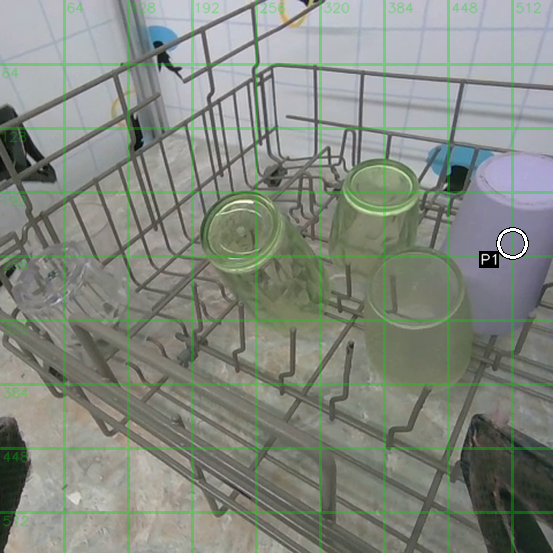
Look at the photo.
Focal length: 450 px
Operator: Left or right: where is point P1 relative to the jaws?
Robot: right
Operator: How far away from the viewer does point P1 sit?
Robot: 32.0 cm
